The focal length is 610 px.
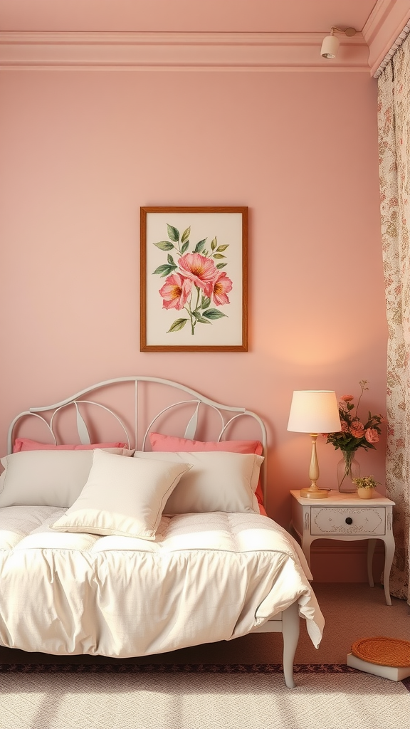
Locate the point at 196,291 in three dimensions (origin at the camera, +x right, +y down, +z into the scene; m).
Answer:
(-0.05, -0.43, 3.63)

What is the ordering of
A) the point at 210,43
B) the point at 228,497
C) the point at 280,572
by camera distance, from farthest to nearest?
the point at 210,43, the point at 228,497, the point at 280,572

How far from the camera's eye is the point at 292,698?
7.38 ft

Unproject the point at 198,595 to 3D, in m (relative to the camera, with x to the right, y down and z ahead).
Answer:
(-0.02, 0.85, 2.26)

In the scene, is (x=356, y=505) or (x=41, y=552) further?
(x=356, y=505)

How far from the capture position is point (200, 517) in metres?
2.89

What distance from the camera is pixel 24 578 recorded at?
2254mm

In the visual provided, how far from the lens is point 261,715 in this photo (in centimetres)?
214

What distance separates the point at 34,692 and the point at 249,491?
1.32 meters

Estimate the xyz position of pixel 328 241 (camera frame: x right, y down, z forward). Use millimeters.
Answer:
(741, -737, 3672)

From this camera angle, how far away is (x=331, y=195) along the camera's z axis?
367 centimetres

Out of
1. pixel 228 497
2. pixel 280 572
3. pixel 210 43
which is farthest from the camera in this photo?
pixel 210 43

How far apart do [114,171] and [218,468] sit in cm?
186

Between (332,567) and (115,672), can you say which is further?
(332,567)

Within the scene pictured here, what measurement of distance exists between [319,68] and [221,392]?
203 centimetres

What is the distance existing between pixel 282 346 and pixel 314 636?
69.2 inches

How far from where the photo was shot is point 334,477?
12.0ft

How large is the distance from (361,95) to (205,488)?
8.24 ft

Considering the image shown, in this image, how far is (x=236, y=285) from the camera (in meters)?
3.63

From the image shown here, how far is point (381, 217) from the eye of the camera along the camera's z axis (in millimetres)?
3664

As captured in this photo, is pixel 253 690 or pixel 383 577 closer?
pixel 253 690

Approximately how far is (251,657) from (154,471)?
894 mm

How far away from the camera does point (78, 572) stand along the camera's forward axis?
227 cm
